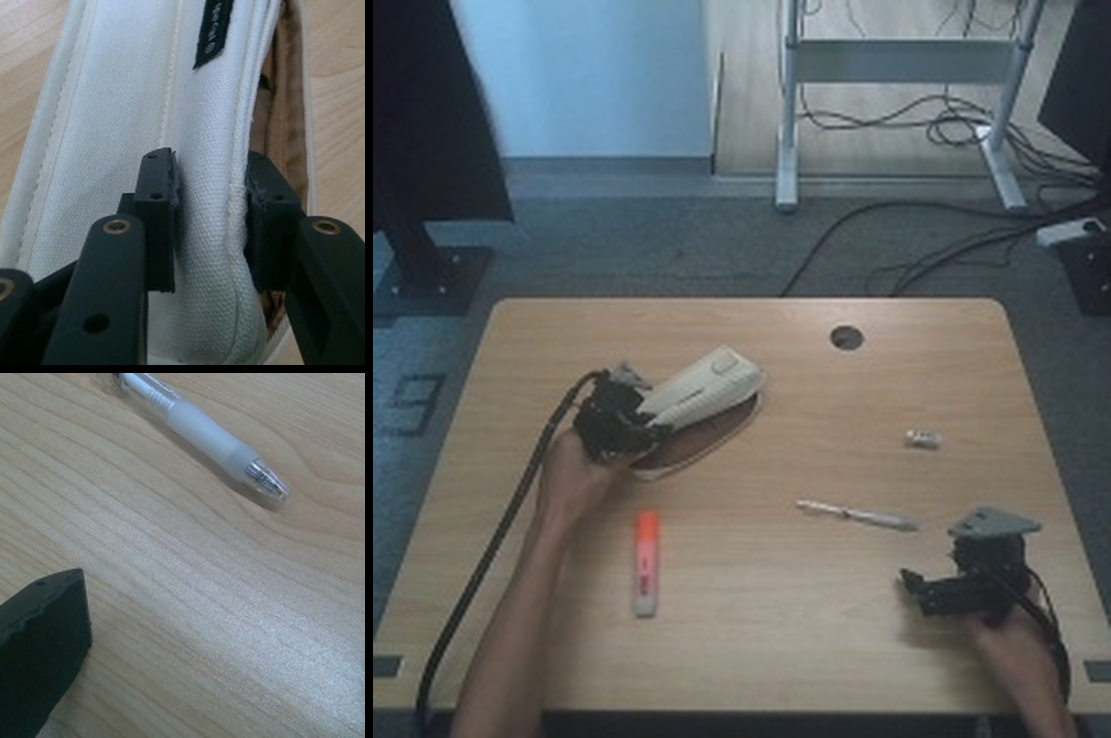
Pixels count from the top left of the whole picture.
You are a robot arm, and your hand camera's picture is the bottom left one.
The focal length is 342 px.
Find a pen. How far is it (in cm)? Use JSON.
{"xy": [207, 431], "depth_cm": 12.1}
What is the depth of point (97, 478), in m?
0.124
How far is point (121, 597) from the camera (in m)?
0.105
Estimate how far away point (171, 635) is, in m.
0.100
